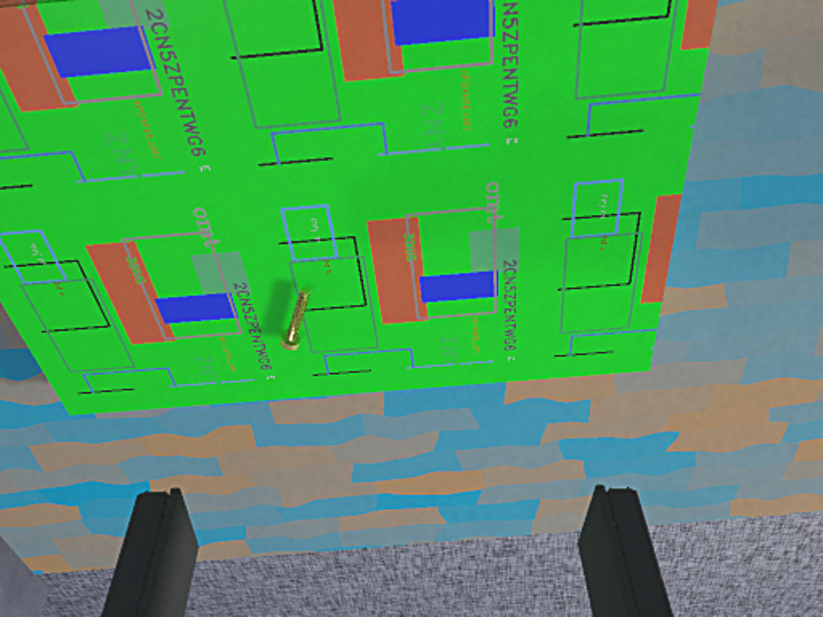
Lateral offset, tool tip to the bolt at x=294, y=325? 27 mm left.
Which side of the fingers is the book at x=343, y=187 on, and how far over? 11 mm left.
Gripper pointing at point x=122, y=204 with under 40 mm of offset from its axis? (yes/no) No.
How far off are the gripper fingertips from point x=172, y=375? 120 mm.
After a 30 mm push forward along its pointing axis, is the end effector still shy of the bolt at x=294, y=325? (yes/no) Yes.
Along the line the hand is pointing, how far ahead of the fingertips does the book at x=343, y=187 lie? 84 mm.
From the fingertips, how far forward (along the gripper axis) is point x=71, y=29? 85 mm.
